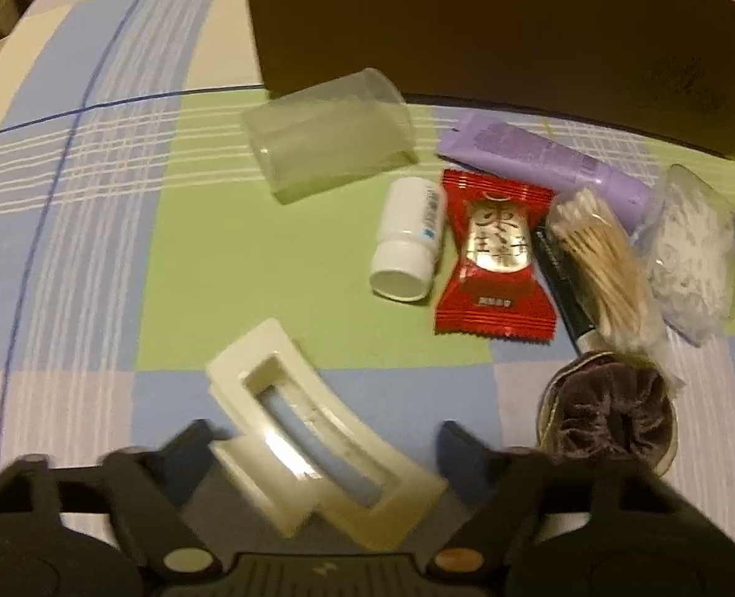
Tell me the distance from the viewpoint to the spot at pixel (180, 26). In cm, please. 25.9
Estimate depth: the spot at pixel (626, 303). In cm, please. 15.4
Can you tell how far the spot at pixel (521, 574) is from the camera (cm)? 5.5
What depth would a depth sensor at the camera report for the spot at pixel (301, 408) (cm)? 15.9
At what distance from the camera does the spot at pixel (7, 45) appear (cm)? 25.8
